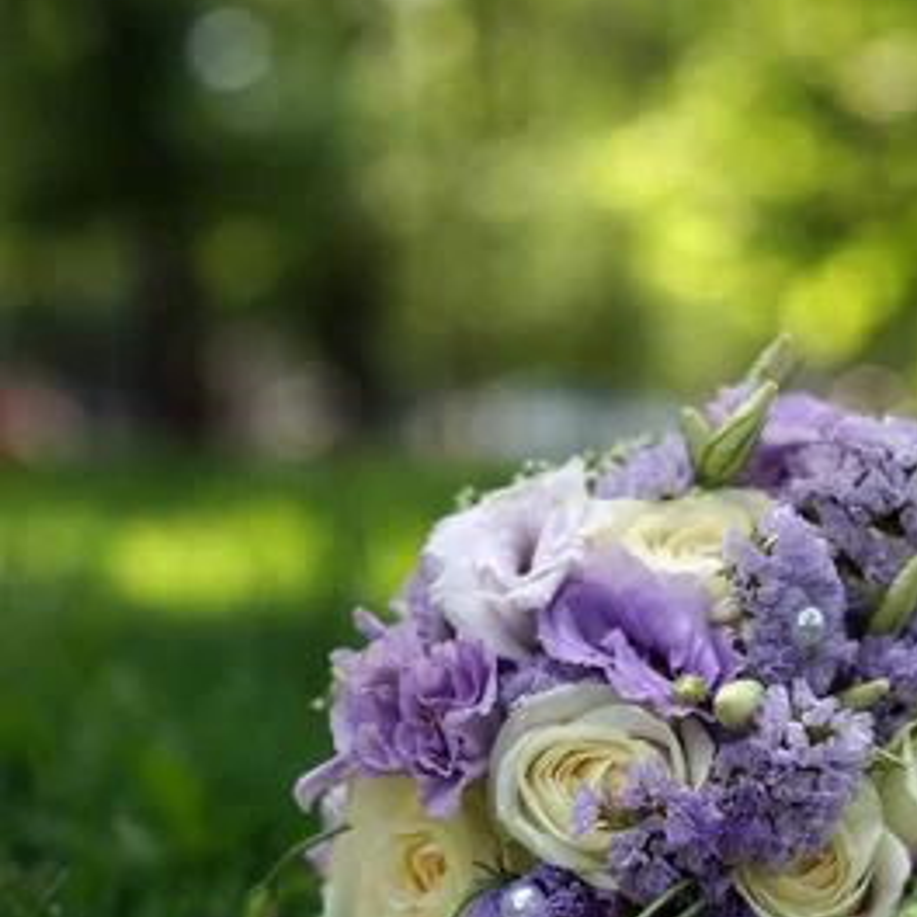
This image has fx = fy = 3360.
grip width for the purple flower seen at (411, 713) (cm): 5.4
